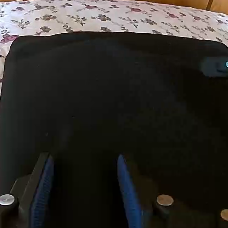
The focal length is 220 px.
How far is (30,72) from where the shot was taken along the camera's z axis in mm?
179

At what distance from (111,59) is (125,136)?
85mm

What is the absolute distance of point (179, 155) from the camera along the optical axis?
15.1 cm

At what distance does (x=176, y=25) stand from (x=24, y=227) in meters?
0.476

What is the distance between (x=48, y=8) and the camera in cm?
37.5

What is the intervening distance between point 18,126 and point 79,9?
33.1cm

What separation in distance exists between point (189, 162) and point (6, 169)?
0.409 feet

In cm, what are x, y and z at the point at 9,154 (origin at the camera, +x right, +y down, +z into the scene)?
(-6.8, 2.8, 12.9)

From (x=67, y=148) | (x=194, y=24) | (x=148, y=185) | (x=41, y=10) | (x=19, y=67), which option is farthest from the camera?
(x=194, y=24)

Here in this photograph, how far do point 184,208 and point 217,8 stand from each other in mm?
773

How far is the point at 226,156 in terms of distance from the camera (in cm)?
15.7

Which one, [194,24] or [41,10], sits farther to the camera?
[194,24]

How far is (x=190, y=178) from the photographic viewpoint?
142 mm

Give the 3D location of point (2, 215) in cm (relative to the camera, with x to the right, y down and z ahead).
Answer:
(-3.7, 3.6, 6.2)

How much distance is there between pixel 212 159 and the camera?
154 mm

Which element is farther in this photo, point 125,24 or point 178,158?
point 125,24

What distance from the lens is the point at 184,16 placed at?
19.42 inches

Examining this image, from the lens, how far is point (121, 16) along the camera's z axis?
40.5 cm

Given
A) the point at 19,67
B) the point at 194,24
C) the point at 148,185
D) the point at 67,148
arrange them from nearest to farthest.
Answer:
the point at 148,185, the point at 67,148, the point at 19,67, the point at 194,24

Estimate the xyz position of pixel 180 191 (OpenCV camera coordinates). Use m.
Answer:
(0.046, 0.052, 0.135)

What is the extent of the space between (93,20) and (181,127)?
0.935 feet

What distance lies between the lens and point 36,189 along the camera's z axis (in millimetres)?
80
